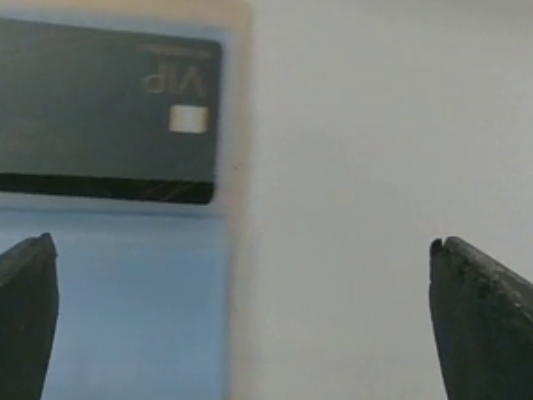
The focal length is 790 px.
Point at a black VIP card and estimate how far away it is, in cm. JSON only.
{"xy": [84, 104], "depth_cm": 25.2}
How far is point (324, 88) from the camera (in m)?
0.278
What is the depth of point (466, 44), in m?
0.293
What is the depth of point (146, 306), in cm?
25.7
